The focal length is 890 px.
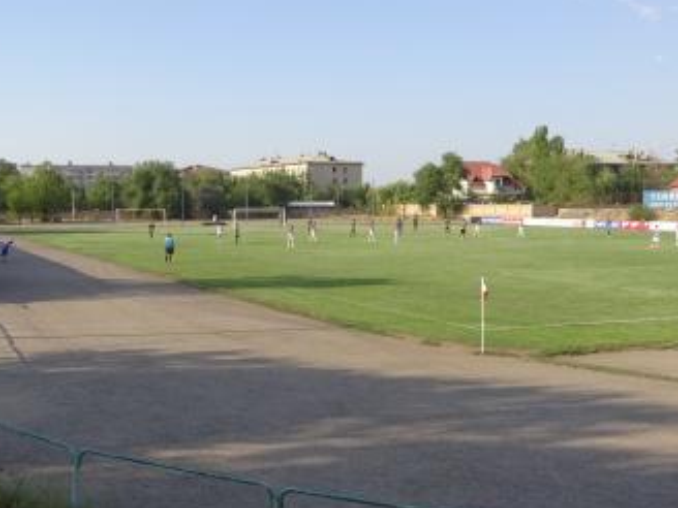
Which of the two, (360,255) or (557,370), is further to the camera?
(360,255)

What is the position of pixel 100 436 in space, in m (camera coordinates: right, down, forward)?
(-3.27, 2.51, 11.99)

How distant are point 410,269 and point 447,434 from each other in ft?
103

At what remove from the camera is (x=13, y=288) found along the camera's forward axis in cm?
3484

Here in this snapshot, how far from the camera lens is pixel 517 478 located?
10.5 m

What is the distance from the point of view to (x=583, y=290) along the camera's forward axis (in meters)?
33.9

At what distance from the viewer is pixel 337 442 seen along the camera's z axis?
1195cm

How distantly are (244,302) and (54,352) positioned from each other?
11199 mm

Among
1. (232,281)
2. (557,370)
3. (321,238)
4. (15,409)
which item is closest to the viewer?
(15,409)

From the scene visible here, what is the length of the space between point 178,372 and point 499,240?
59802 mm

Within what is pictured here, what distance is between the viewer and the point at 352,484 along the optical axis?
10.1 metres

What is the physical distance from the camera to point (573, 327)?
2393cm

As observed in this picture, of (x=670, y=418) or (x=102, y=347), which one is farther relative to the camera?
(x=102, y=347)

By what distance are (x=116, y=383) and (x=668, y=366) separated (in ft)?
35.7

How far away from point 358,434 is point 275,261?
3740 centimetres

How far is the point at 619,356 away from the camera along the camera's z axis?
19679mm

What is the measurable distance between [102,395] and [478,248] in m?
49.5

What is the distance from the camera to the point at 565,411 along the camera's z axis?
558 inches

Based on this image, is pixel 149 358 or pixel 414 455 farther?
pixel 149 358

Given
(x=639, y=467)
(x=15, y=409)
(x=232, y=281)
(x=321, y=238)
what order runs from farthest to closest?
(x=321, y=238), (x=232, y=281), (x=15, y=409), (x=639, y=467)

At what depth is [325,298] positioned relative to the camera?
101 feet

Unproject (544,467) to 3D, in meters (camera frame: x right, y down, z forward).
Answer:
(2.44, 2.57, 10.96)

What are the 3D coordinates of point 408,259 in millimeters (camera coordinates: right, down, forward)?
(3876, 308, 51364)
